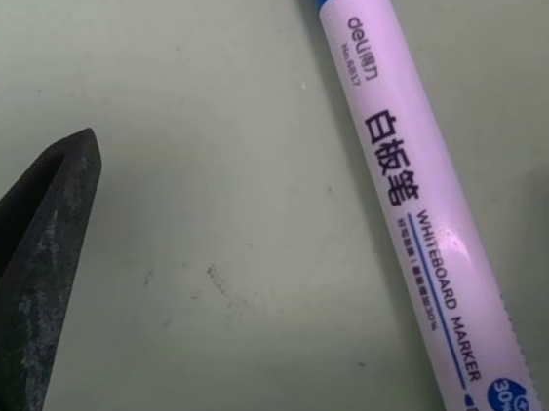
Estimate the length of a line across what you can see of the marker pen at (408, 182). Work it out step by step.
True span ≈ 1.5 cm
Edge pixels: (377, 193), (453, 168)
Span in pixels = √((453 − 377)² + (193 − 168)²) = 80 px
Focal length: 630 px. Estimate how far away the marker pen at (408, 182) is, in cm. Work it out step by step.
Distance from the camera = focal length × true span ÷ span in pixels = 630 × 1.5 ÷ 80 = 11.8 cm
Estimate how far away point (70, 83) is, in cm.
14.5
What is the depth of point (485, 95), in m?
0.14
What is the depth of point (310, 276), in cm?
13.0
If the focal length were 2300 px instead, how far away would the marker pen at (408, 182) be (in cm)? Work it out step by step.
Distance from the camera = focal length × true span ÷ span in pixels = 2300 × 1.5 ÷ 80 = 43.1 cm
